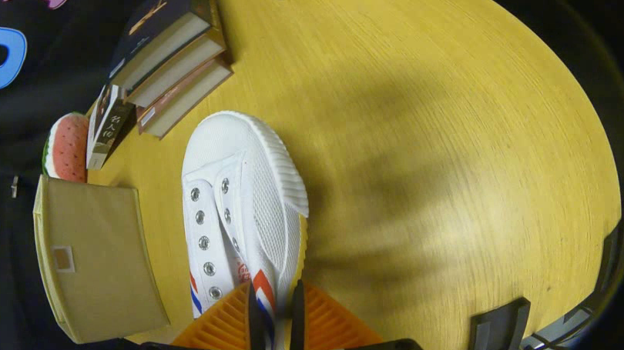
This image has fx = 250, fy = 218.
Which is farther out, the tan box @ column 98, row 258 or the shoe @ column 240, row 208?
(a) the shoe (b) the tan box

b

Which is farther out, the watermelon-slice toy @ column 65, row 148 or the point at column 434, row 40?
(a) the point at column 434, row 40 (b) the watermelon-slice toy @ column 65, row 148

b

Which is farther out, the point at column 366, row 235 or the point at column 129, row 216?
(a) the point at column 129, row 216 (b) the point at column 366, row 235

a

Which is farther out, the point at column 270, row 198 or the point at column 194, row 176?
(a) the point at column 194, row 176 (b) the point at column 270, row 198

a

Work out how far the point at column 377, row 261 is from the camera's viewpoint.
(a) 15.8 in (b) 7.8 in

b

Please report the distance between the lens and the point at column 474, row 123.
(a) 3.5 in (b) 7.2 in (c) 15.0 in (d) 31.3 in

b

